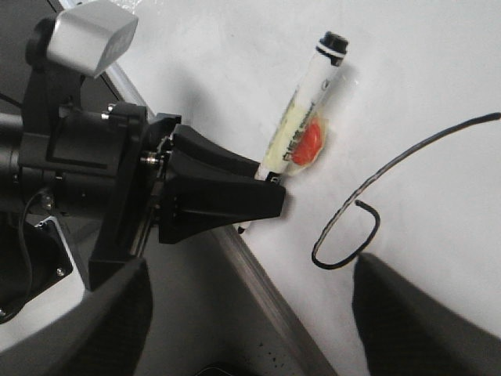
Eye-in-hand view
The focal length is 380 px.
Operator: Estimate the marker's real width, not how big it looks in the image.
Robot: 1.5 centimeters
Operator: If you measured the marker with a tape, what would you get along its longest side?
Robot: 8.9 centimeters
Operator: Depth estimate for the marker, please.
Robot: 19.3 centimeters
